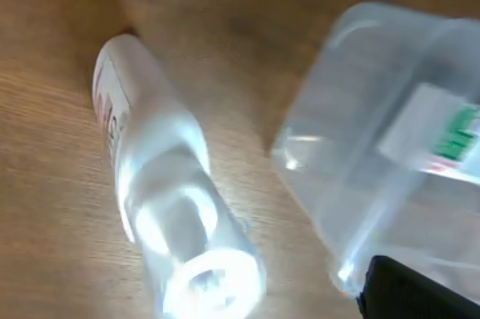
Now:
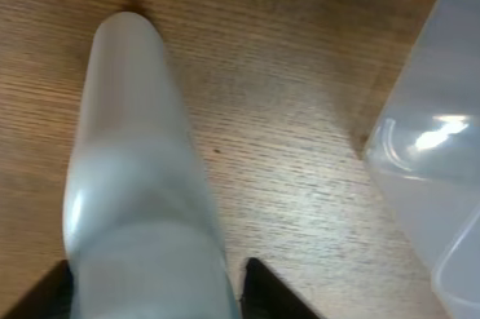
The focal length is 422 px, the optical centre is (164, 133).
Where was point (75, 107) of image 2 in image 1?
[73, 101]
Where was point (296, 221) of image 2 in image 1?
hidden
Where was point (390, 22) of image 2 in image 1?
[291, 64]
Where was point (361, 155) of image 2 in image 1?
[268, 154]
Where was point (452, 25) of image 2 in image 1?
[326, 70]
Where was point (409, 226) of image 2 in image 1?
[294, 209]
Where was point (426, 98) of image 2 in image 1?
[309, 116]
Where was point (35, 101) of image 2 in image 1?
[42, 94]
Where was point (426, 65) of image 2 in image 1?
[310, 94]
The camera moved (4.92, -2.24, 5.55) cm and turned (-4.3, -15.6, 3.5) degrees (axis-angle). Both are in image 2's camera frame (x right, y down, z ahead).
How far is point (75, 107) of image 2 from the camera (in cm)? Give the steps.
Match in image 1: (73, 101)
Lens distortion: small
Corrected for the turn = (73, 101) rotated by (4.3, 15.6, -3.5) degrees = (186, 72)
Parallax in x = 186 - 75 = 111 px
Pixels from centre = 186 - 164 = 22 px
Depth = (focal length * move right - pixels from centre * move ahead) / parallax = (422 * 4.92 - 22 * 5.55) / 111 = (2076.24 - 122.1) / 111 = 1954.14 / 111 = 17.6 cm
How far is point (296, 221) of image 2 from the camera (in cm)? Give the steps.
Match in image 1: hidden, so can't triangulate
Depth by eye ≈ 20.8 cm
